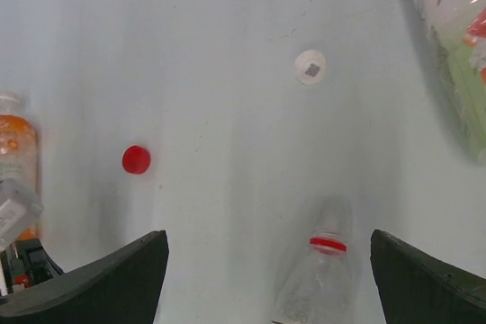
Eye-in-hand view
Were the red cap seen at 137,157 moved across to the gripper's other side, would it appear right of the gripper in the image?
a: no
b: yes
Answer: b
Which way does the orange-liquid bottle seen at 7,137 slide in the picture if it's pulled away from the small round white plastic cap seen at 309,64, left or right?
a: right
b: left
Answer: b
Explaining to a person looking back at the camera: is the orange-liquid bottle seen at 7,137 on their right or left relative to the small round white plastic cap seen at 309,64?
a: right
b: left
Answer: a
